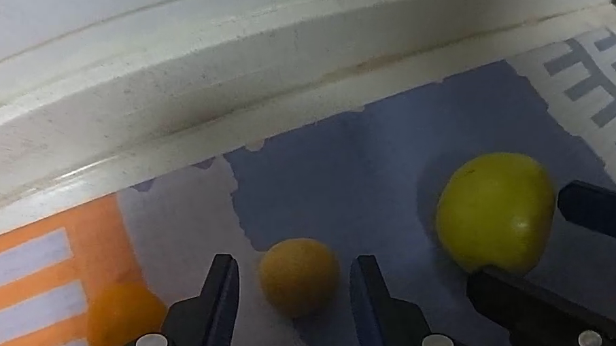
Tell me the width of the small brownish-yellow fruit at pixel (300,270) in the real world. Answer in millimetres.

Around 26mm

